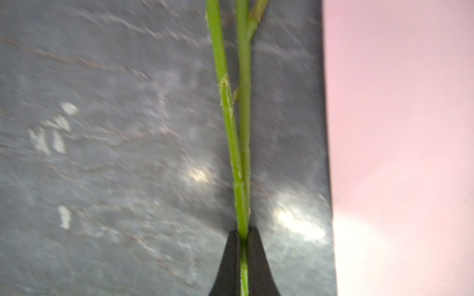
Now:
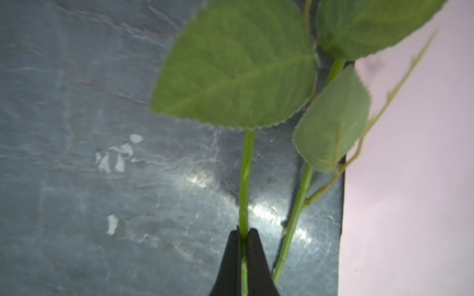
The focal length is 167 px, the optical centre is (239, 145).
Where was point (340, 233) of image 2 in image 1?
[332, 218]
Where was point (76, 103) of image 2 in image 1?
out of view
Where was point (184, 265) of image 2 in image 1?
[151, 262]
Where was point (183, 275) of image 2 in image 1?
[152, 274]
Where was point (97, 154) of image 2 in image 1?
[31, 132]
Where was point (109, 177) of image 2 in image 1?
[50, 159]
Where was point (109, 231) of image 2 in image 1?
[64, 225]
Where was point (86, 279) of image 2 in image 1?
[51, 280]
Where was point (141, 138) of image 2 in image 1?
[75, 108]
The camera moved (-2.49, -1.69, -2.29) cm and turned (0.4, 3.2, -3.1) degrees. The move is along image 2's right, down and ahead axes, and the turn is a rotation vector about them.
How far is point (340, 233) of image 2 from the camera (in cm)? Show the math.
In image 1: (332, 218)
Lens distortion: small, but non-square pixels can throw off triangulation
Depth ~ 11.3 cm
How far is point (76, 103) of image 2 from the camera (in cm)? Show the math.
In image 1: out of view, so can't triangulate
Depth ~ 9.6 cm
